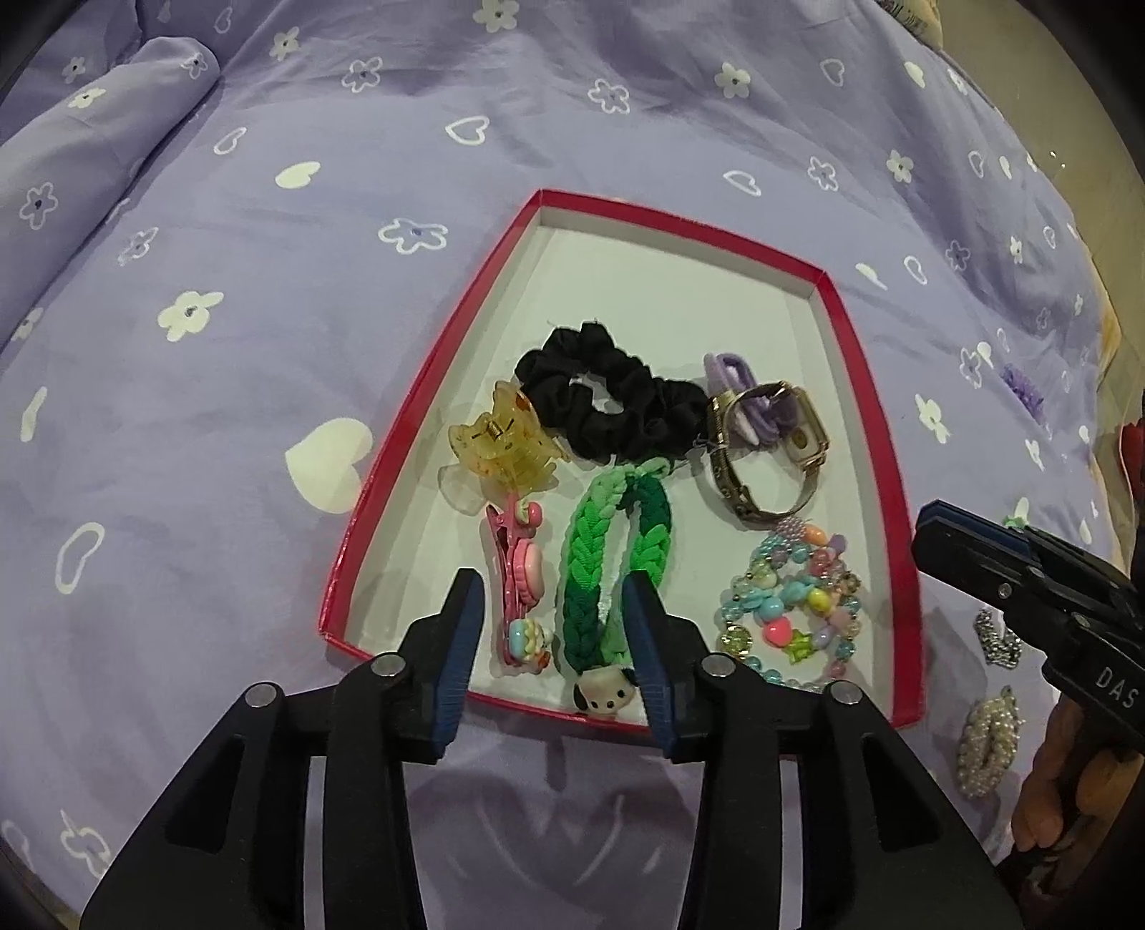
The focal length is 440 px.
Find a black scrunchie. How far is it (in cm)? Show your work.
Position in the image: (662, 418)
Edge pixels: (529, 351), (687, 451)
Size in the image = sqrt((687 - 529)^2 + (451 - 351)^2) = 187 px
True size: about 7.7 cm
Distance = focal length * true size / size in the image = 440 * 7.7 / 187 = 18.1 cm
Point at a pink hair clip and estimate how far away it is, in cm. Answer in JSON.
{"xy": [519, 554], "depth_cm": 13.8}
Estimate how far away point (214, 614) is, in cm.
11.6
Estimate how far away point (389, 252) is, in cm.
21.6
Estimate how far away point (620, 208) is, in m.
0.254
